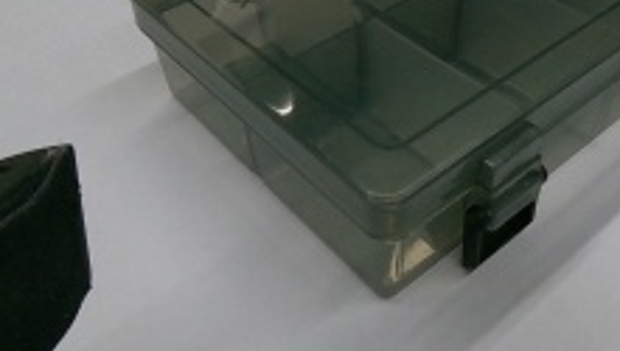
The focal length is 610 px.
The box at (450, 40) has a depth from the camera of 231 millimeters.
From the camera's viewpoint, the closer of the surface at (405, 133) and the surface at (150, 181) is the surface at (405, 133).
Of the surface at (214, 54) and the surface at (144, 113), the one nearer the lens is the surface at (214, 54).
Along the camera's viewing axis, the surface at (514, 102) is 158 millimeters out.
